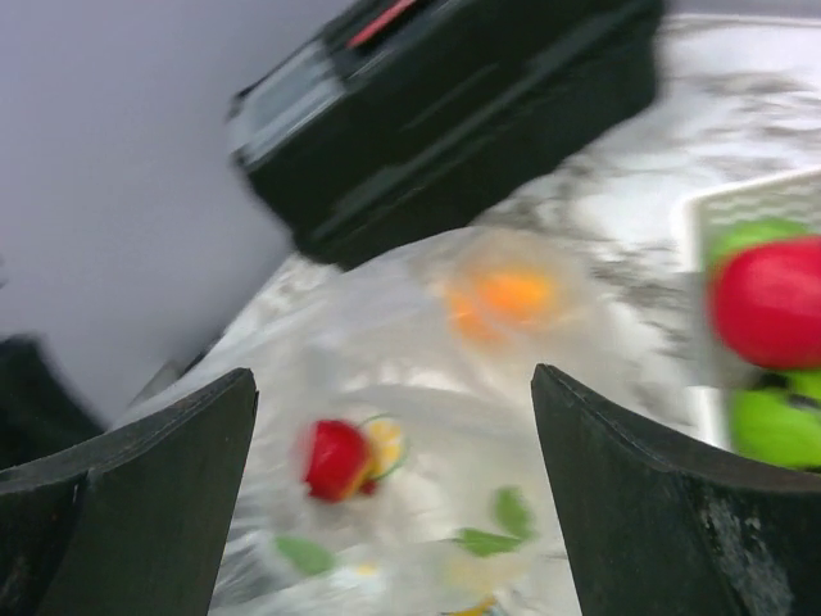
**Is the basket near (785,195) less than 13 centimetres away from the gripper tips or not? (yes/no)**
no

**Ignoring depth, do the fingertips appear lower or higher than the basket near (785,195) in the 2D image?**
Lower.

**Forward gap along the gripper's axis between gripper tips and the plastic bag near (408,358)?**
Approx. 216 millimetres.

